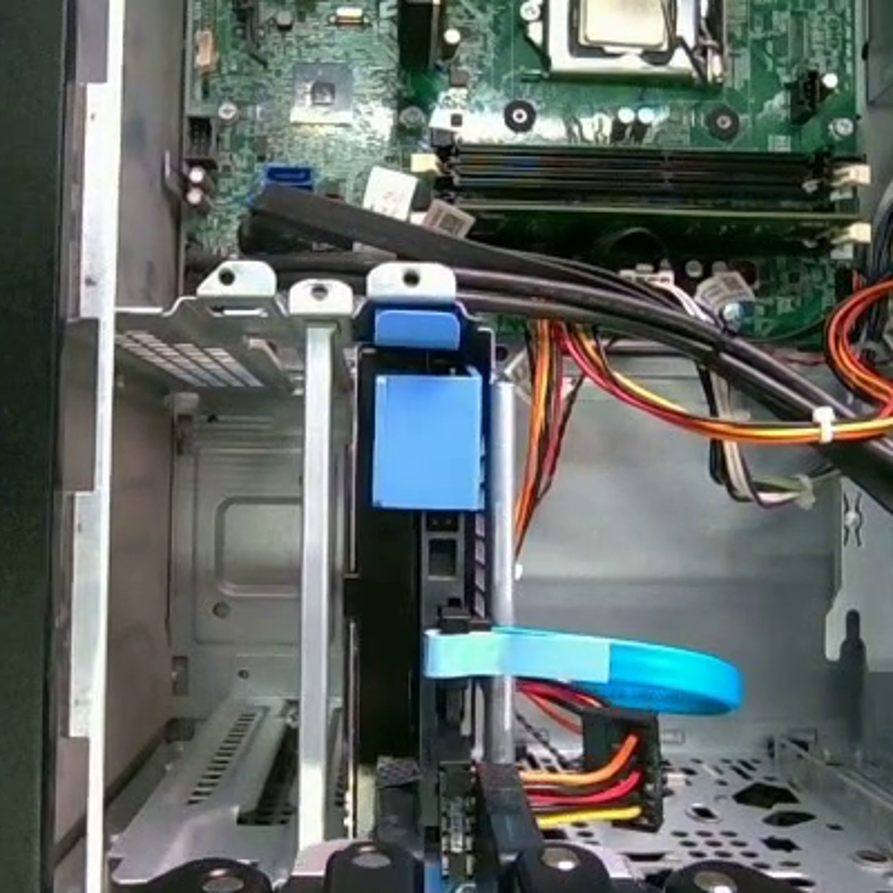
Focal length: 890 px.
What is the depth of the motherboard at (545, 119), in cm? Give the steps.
Real span ≈ 24.5 cm
Opposite edges: (188, 119), (858, 119)
Span in the image = 858 - 188 = 670 px
Depth = focal length * real span / span in the image = 890 * 24.5 / 670 = 32.5 cm
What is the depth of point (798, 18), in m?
0.325
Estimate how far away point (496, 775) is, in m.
0.146
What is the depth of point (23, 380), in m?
0.156
